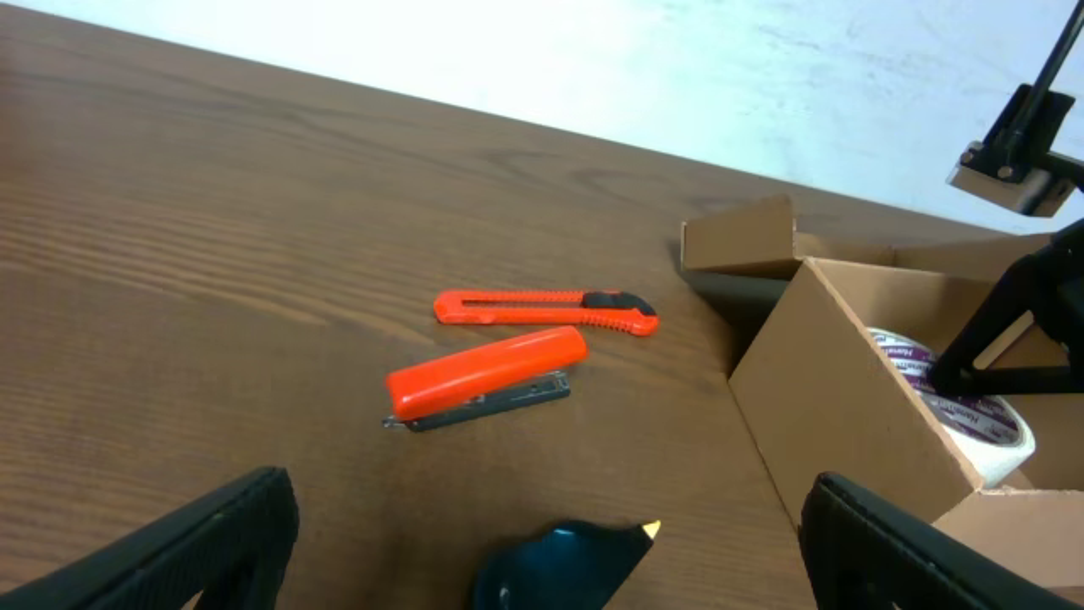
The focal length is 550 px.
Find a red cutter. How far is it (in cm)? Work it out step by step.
Position in the image: (612, 310)
Edges: (436, 301), (656, 315)
Span in pixels = sqrt((656 - 436)**2 + (315 - 301)**2) = 220 px
Actual span ~ 14.4 cm
Distance = focal length * actual span / span in pixels = 550 * 14.4 / 220 = 36.0 cm
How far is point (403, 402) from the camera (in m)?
0.254
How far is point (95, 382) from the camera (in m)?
0.255
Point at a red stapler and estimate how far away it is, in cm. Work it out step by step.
Position in the image: (498, 378)
Edges: (394, 402), (585, 356)
Span in pixels = sqrt((585 - 394)**2 + (402 - 356)**2) = 196 px
Actual span ~ 9.9 cm
Distance = focal length * actual span / span in pixels = 550 * 9.9 / 196 = 27.8 cm
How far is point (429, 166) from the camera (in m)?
0.475
